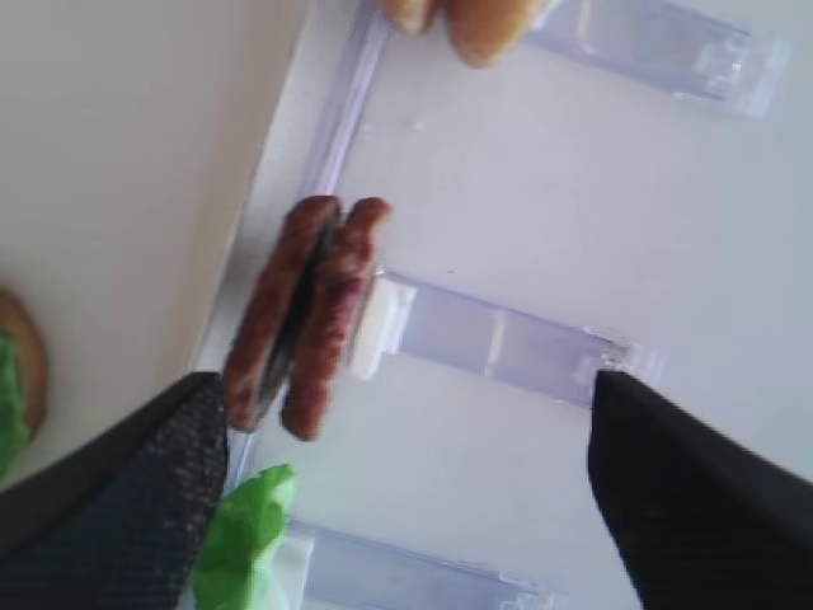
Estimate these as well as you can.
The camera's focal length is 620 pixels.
Forward distance along the tool axis, fingertips to the bright green lettuce at (15, 435)? Report lengths in cm. Round it.
12 centimeters.

Tell me how to nudge the arm so it's aiming right at the bright green lettuce at (15, 435). Report lengths in cm. Round it.
17 centimeters to the left and 9 centimeters down.

